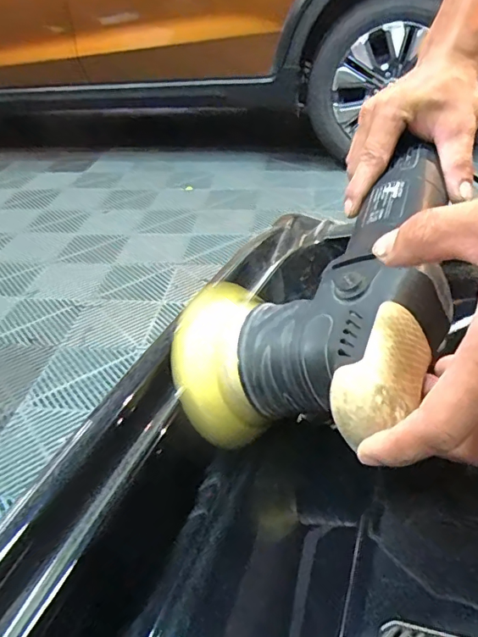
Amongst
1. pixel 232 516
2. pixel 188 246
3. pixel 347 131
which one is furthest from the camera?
pixel 347 131

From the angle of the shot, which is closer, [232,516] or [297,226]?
[232,516]

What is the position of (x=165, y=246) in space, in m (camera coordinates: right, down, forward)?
(-0.220, -0.215, 1.469)

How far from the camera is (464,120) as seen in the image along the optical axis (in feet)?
1.191

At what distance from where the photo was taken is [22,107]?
1.946 meters

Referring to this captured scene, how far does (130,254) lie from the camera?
4.715 feet

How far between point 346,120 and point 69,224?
3.433ft

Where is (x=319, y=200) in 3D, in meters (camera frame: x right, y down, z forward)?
(0.292, -0.427, 1.767)

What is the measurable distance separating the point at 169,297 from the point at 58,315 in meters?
0.276

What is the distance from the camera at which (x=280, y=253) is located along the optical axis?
0.506 metres

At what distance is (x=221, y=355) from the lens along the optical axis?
31.1cm

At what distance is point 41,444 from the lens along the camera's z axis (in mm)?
902

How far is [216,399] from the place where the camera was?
0.313 m

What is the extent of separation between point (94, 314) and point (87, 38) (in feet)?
3.288

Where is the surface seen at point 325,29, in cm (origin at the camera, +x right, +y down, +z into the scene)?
(28.9, -96.2, 162.7)

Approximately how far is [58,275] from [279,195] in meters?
0.827

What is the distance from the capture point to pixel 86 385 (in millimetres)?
996

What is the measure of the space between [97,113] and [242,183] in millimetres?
887

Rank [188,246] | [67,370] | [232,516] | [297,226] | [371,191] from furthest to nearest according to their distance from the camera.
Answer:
[188,246] > [67,370] > [297,226] > [371,191] > [232,516]

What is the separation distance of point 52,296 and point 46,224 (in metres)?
0.441

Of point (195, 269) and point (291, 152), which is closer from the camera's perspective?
point (195, 269)

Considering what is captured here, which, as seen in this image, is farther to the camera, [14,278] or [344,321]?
[14,278]

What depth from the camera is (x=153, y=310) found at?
1.209 m
